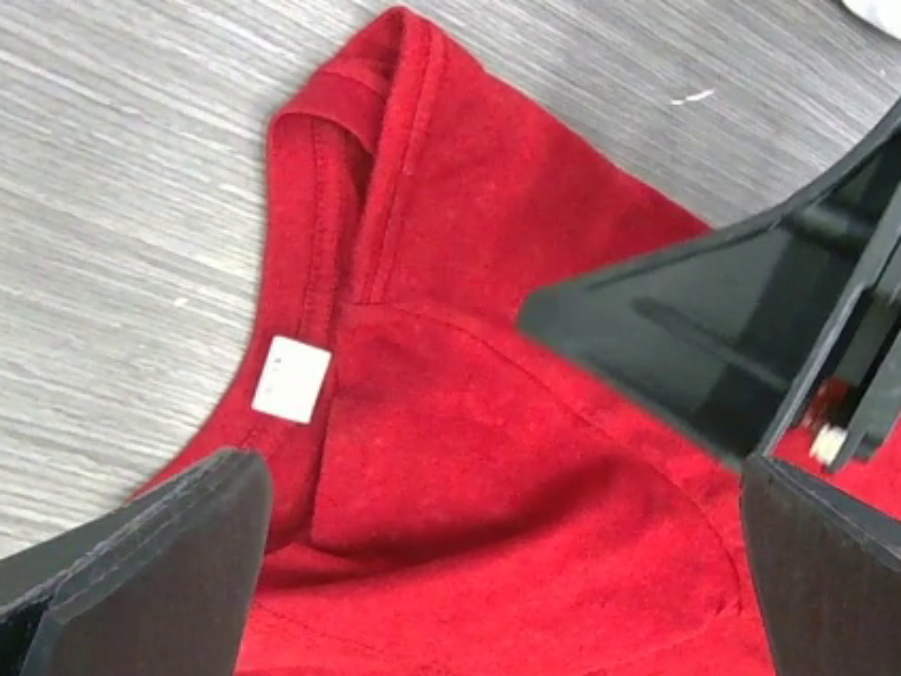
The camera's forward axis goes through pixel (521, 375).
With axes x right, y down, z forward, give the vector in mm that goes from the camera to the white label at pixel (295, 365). (-77, -3, 285)
